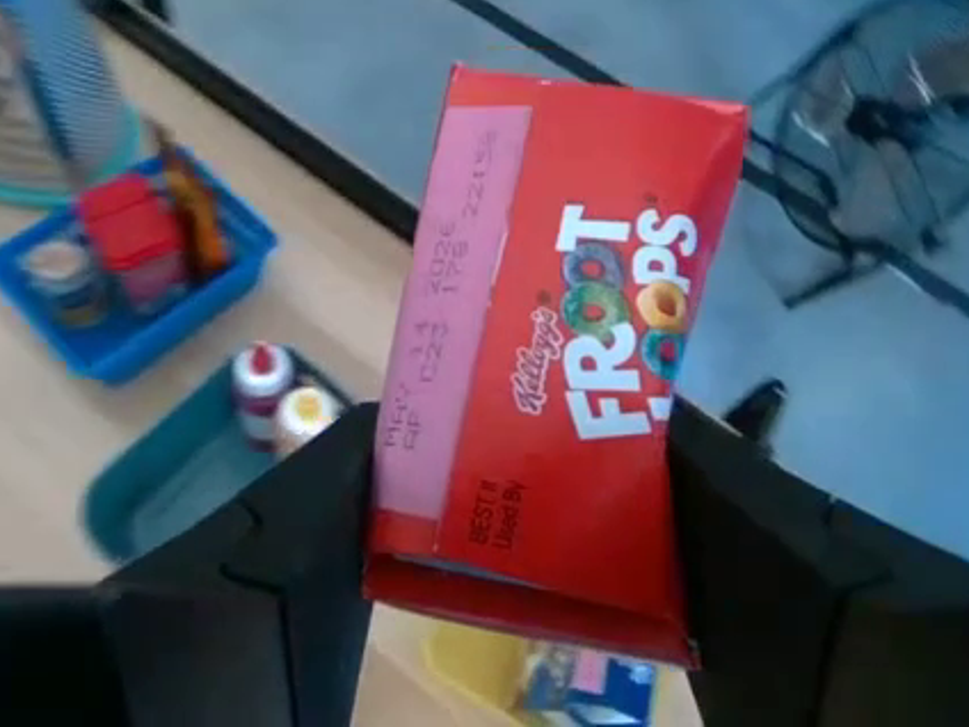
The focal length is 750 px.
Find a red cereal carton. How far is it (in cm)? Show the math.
Pixel: (583, 174)
Endpoints: (525, 631), (581, 85)
Apparent span = √((581 - 525)² + (631 - 85)²) = 549 px
Physical span ≈ 6.9 cm
Depth = focal length × physical span / apparent span = 750 × 6.9 / 549 = 9.4 cm
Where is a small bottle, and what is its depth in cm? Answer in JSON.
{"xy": [263, 362], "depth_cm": 40.9}
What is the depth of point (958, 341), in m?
1.748
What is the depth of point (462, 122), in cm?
10.2
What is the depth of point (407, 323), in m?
0.094
